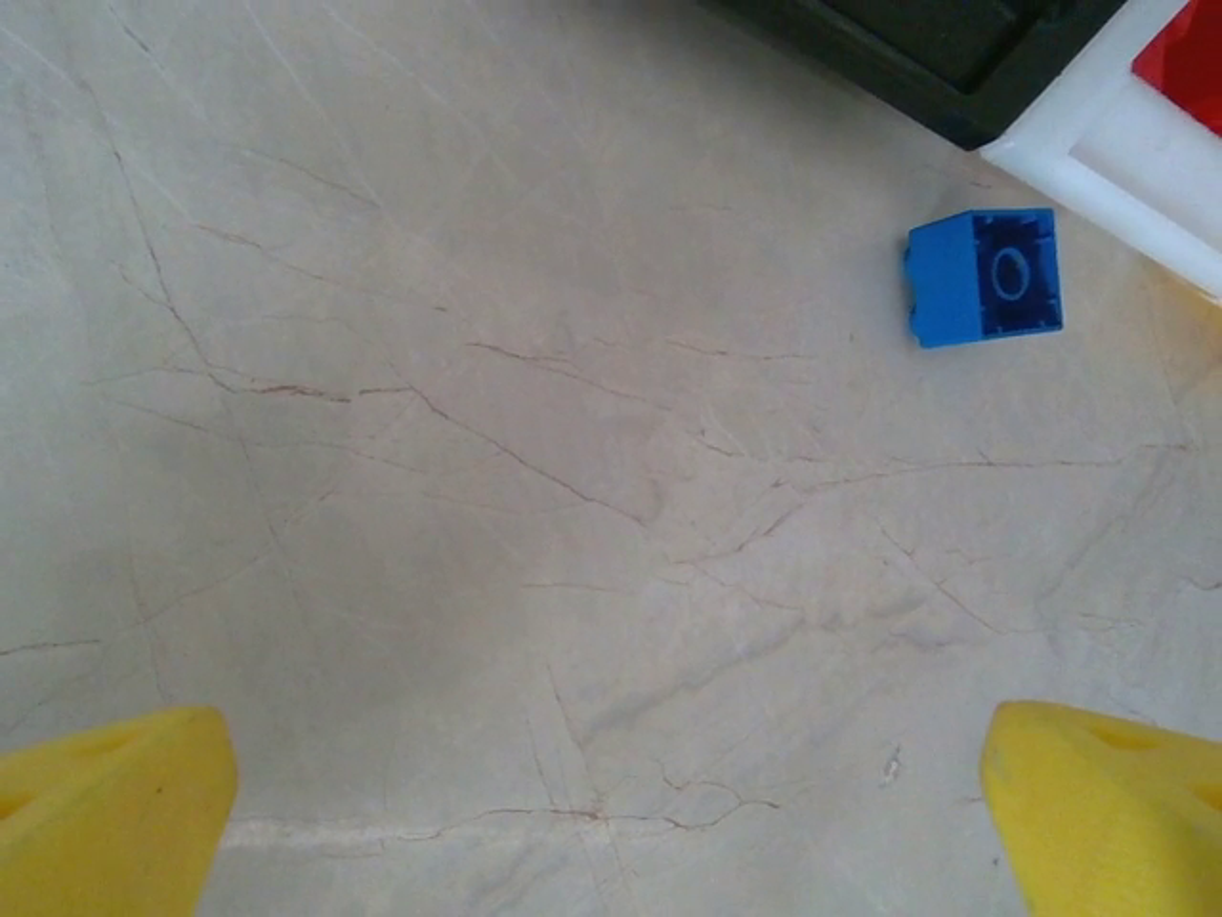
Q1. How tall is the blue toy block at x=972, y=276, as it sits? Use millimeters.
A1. It stands 24 millimetres high.

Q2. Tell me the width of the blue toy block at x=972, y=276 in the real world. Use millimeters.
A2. About 38 millimetres.

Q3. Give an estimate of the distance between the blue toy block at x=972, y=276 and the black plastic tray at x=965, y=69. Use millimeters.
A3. ~46 millimetres

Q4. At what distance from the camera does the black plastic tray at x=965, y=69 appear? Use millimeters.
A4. That's 161 millimetres.

